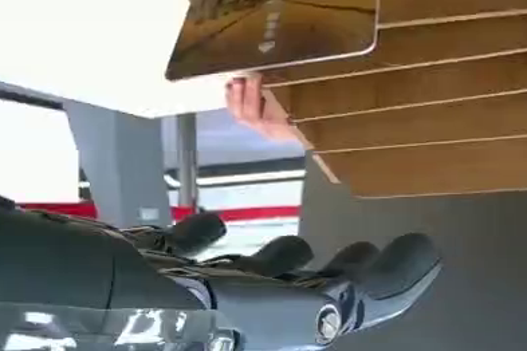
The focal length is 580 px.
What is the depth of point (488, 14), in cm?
16.8
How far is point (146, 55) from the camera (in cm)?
50.8
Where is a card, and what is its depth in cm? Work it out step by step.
Position in the image: (275, 16)
Endpoints: (181, 33), (377, 0)
Apparent size = √((377 − 181)² + (33 − 0)²) = 199 px
Actual size ≈ 5.2 cm
Distance = focal length × actual size / apparent size = 580 × 5.2 / 199 = 15.2 cm
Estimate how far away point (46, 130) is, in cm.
377.9
